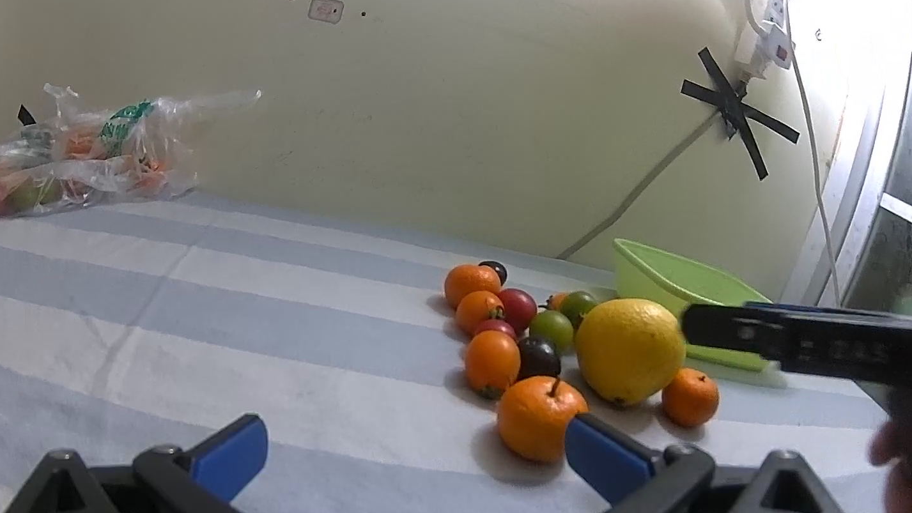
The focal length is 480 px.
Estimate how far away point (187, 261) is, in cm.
30.3
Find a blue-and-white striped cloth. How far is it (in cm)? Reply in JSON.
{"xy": [108, 332], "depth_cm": 21.0}
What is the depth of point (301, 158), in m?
0.47
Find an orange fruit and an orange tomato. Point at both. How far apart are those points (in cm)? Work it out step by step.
Orange fruit: at (537, 407), depth ≈ 19.6 cm
Orange tomato: at (491, 355), depth ≈ 24.0 cm
Offset across the image ≈ 2.3 cm
Depth offset = 24.0 - 19.6 = 4.4 cm
Straight-line distance = √(offset across the image² + depth offset²) = √(2.3² + 4.4²) = 5.0 cm
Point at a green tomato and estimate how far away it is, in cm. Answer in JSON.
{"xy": [551, 326], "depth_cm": 28.7}
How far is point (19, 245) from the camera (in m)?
0.26
